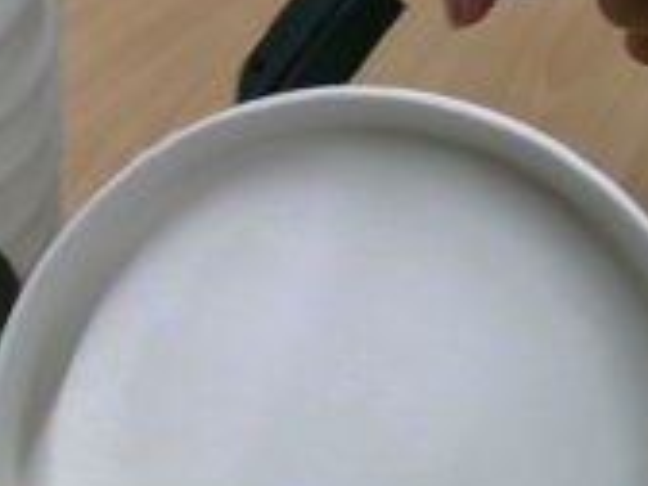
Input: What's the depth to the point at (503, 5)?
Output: 0.428 meters
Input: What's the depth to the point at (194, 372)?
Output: 0.074 meters
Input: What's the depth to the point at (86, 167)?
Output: 0.306 meters
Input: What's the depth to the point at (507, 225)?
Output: 0.076 meters
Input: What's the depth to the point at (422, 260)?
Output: 0.075 meters
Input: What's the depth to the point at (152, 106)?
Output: 0.335 meters
